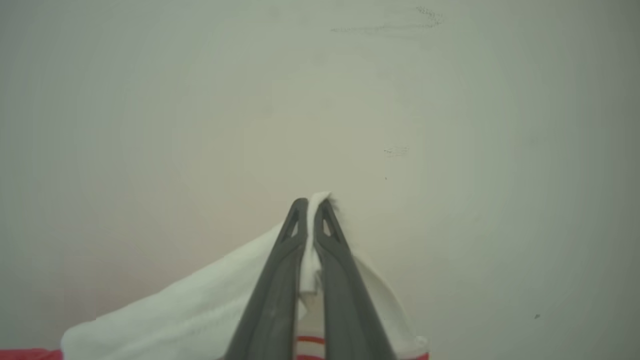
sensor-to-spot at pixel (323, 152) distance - 0.24 metres
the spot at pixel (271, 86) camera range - 0.24 metres
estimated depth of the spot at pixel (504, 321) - 0.25 metres
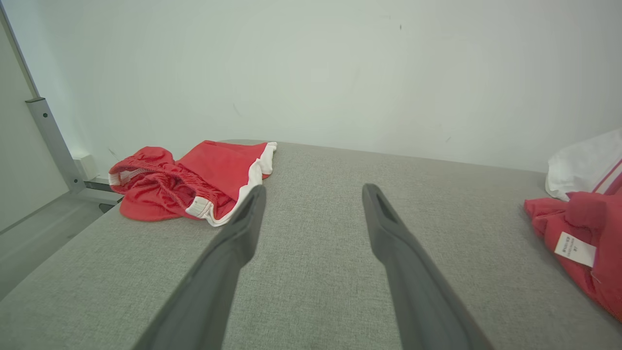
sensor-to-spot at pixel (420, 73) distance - 0.55 metres
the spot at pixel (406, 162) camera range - 0.44 metres
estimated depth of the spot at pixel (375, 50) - 0.54 metres
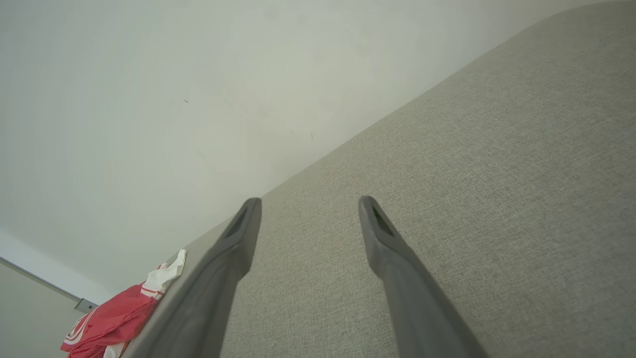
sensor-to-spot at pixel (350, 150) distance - 0.40 metres
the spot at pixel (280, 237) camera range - 0.34 metres
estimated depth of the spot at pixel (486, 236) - 0.17 metres
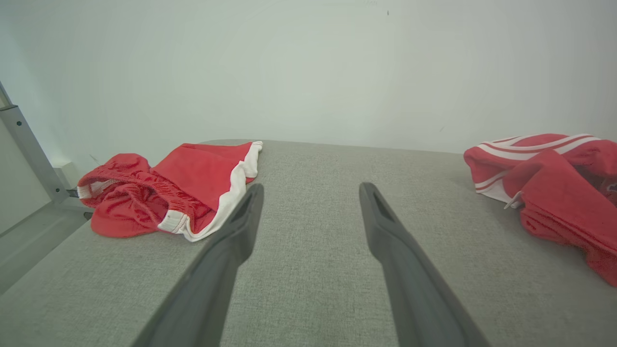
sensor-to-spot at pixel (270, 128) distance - 0.62 metres
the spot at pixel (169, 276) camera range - 0.21 metres
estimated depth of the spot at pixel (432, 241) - 0.24 metres
